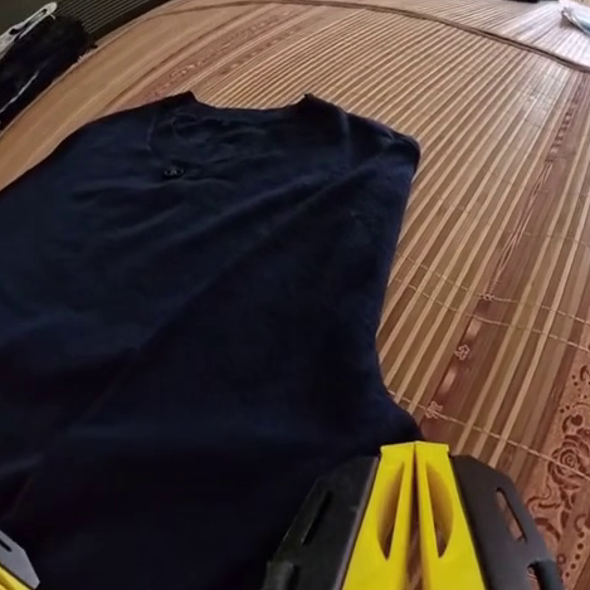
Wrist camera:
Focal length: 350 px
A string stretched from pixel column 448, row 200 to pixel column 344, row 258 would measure 14.3 centimetres.
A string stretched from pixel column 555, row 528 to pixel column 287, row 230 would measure 37.4 centimetres.
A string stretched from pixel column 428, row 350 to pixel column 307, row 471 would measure 14.4 centimetres.
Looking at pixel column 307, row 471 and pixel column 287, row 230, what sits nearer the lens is pixel column 307, row 471.
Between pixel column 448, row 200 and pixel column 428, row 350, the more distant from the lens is pixel column 448, row 200.
